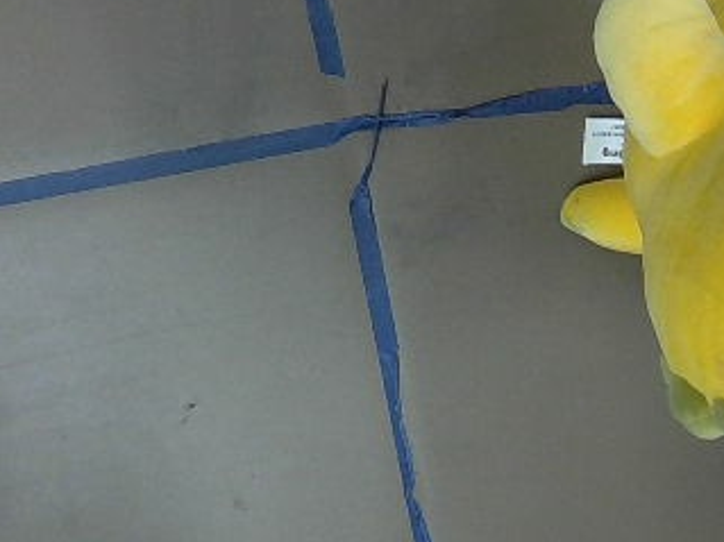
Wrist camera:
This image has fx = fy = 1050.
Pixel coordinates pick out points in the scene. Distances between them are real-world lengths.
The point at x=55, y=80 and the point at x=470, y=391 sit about 9 inches from each other.
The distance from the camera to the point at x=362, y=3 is 18 inches.
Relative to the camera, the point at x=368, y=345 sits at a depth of 19 inches.
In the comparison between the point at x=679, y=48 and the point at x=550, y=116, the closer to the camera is the point at x=679, y=48.
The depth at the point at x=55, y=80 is 18 inches.
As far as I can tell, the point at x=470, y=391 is 19 inches from the camera.
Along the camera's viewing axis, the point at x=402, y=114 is 18 inches out.
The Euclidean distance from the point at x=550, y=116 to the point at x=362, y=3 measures 4 inches.
